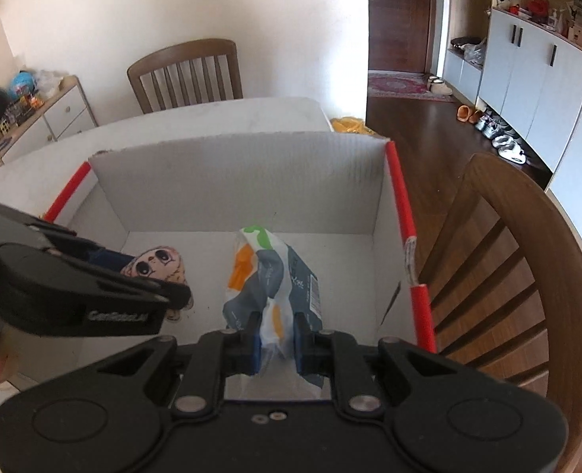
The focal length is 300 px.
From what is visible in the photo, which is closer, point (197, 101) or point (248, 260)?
point (248, 260)

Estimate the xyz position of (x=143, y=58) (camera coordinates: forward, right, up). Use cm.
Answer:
(87.8, -55.4, 69.1)

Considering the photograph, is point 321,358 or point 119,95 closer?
point 321,358

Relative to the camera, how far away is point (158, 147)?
225mm

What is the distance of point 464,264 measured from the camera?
16.94 inches

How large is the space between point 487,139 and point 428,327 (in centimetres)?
226.6

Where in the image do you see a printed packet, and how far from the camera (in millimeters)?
[269,272], 147 millimeters

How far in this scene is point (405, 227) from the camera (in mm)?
150

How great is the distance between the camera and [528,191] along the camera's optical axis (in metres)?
0.282

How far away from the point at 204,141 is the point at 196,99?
1.046 meters

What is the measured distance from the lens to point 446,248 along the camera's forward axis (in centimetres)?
47.5

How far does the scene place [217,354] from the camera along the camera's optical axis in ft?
0.251

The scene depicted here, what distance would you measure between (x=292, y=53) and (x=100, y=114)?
3.064 ft

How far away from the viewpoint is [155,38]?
900 mm

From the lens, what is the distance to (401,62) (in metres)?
2.375

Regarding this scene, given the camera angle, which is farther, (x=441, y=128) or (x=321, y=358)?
(x=441, y=128)

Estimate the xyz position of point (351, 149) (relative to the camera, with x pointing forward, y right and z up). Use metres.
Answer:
(0.209, 0.045, 0.065)

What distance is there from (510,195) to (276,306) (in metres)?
0.358
